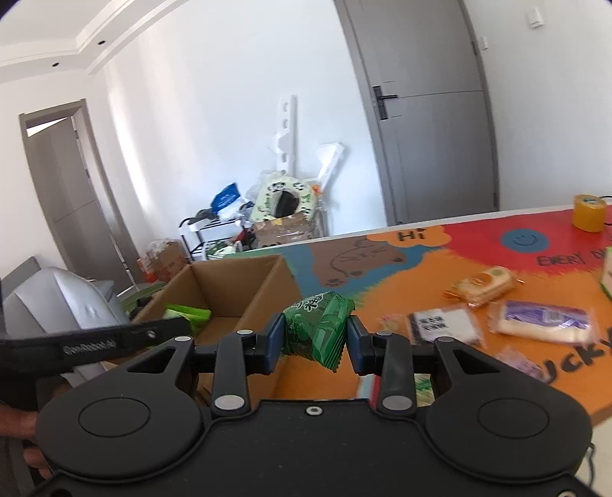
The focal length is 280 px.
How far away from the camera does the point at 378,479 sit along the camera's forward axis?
0.036 metres

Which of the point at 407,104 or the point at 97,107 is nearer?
the point at 407,104

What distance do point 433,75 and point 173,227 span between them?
2453 mm

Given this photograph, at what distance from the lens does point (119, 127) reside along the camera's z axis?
6.687 feet

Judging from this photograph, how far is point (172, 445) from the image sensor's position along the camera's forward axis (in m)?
0.039

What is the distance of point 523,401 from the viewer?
0.047 meters

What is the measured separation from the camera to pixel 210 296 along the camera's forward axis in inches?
15.84

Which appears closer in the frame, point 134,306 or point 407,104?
point 407,104

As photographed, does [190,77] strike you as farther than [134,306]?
No

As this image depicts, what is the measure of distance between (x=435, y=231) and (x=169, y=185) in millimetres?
2345

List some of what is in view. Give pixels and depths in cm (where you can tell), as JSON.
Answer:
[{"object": "black-white packet", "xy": [444, 325], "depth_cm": 26.3}, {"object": "yellow tape roll", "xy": [589, 212]}, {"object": "light green packet", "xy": [187, 314]}, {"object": "purple-white packet", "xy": [543, 321], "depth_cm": 21.8}, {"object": "orange packet", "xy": [484, 285], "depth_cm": 30.3}, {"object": "dark green snack packet", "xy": [319, 329], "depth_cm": 12.4}]

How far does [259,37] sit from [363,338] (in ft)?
6.967

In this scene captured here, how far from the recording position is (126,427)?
0.041m

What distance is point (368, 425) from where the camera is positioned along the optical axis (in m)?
0.050

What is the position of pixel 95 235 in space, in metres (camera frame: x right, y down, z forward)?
(-2.121, -0.166, 2.170)

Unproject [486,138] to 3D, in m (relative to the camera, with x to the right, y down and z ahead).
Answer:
(1.163, -0.768, 1.565)

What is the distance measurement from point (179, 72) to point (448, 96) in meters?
1.982

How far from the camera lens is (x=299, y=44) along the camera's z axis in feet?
5.018
